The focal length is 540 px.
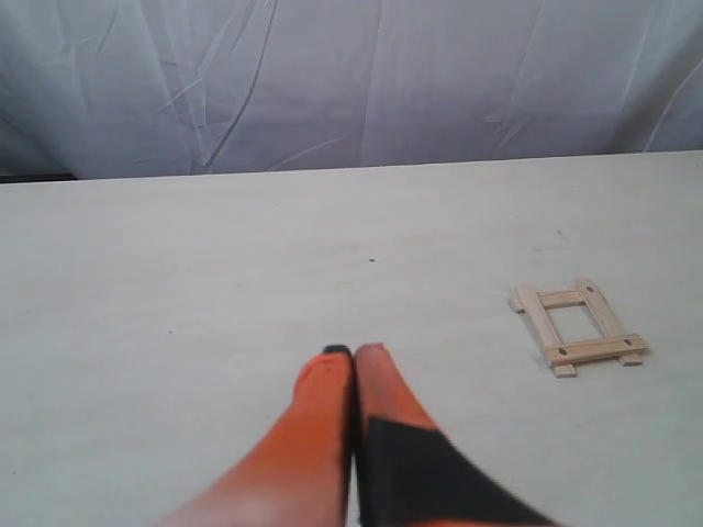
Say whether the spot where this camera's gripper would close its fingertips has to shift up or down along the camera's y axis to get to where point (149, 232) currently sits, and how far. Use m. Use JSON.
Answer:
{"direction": "up", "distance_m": 0.039}

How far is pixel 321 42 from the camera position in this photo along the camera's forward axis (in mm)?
751

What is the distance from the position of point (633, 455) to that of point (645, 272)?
266 mm

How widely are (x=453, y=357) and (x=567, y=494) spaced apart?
139mm

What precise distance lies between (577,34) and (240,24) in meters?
0.511

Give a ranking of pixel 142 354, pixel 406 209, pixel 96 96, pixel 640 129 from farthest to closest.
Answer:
pixel 640 129, pixel 96 96, pixel 406 209, pixel 142 354

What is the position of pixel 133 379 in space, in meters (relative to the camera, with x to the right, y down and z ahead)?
(-0.174, 0.113, 0.439)

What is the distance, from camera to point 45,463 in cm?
37.7

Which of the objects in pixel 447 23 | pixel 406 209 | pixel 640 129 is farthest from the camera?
pixel 640 129

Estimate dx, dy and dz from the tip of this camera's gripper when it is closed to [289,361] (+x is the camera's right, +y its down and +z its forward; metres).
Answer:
(-0.054, 0.075, 0.351)

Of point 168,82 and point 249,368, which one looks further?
point 168,82

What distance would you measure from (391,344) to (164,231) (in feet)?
0.909

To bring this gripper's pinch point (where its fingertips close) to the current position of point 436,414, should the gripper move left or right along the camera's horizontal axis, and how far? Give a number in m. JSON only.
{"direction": "right", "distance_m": 0.070}

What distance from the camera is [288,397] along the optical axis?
1.448 feet

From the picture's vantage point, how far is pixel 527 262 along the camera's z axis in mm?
626

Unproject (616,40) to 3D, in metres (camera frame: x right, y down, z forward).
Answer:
(0.422, -0.315, 0.864)

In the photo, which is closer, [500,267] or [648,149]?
[500,267]

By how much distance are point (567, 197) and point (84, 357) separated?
0.624 meters

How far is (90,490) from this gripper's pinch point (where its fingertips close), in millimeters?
333

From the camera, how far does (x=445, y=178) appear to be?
0.755 meters

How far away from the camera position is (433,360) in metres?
0.492

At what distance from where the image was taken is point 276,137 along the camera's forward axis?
826mm

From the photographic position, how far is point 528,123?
3.057 feet

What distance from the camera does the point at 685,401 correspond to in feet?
1.614

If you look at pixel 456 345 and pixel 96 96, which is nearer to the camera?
pixel 456 345

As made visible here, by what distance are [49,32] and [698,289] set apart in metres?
0.827

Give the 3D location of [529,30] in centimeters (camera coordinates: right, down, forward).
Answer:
(27.1, -31.4, 81.9)
